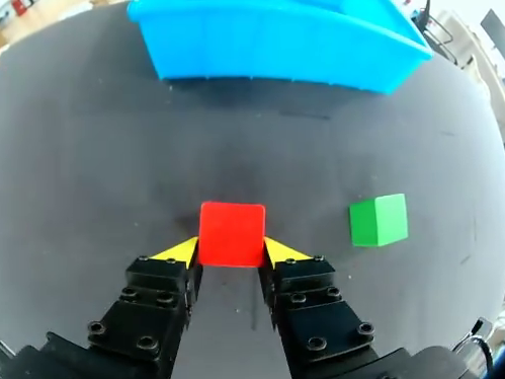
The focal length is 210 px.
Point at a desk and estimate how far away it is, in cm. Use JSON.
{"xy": [51, 216], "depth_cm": 11.6}
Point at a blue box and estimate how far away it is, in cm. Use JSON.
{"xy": [272, 32], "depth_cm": 11.4}
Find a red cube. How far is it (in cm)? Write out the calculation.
Pixel: (232, 233)
Endpoints: (198, 233), (265, 237)
Apparent span = √((265 − 198)² + (237 − 233)²) = 67 px
Actual span ≈ 3.2 cm
Distance = focal length × actual span / apparent span = 210 × 3.2 / 67 = 10.0 cm
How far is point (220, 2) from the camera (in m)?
0.093
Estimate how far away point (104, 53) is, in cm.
16.8
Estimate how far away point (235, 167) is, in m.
0.137
